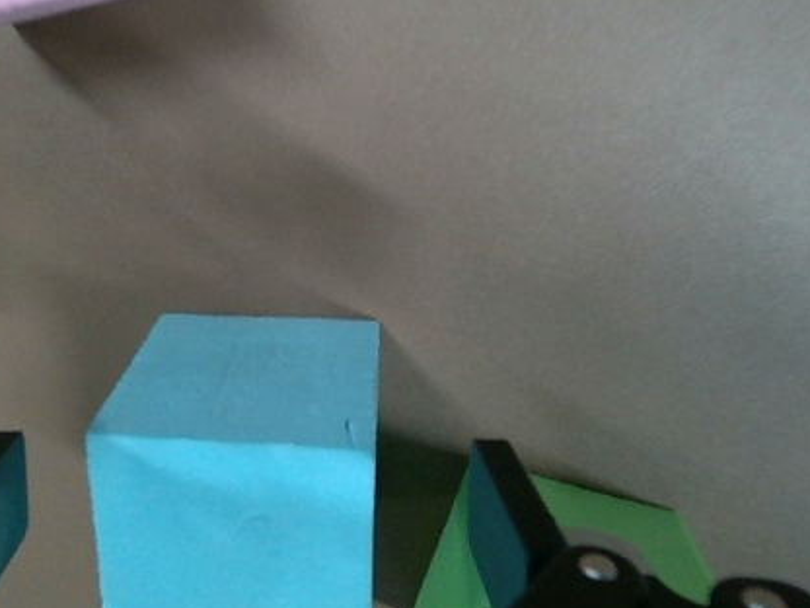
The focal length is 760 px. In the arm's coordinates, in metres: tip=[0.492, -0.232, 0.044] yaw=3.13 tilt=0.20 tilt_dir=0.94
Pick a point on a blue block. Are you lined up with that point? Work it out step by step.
Blue block: pixel (232, 445)
Spot straight below the gripper: (248, 477)
Gap right in the picture: about -0.002 m
Gap up in the picture: about 0.012 m
Picture right, in the arm's axes = (cos(yaw), sin(yaw)) = (cos(3.13), sin(3.13)) = (-1.000, 0.012)
Picture up, in the arm's axes = (-sin(yaw), cos(yaw)) = (-0.012, -1.000)
Move = gap right * picture right + gap up * picture up = -0.002 * (-1.000, 0.012) + 0.012 * (-0.012, -1.000) = (0.002, -0.012) m
New position = tip + move = (0.492, -0.232) + (0.002, -0.012) = (0.494, -0.244) m
Length of the move = sqrt(0.002^2 + (-0.012)^2) = 0.012 m
Lined up (within 0.02 m)? 0.012 < 0.02, so yes
